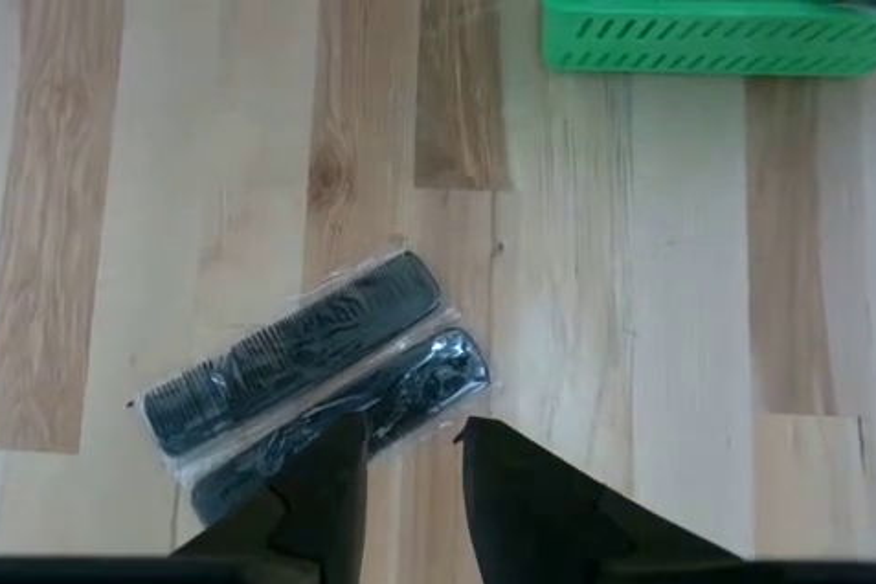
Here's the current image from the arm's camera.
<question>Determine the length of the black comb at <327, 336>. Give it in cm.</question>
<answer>Estimated 12.8 centimeters.</answer>
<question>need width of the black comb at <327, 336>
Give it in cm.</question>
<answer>The black comb at <327, 336>: about 2.9 centimeters.</answer>
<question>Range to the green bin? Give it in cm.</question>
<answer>I'd estimate 20.7 centimeters.</answer>
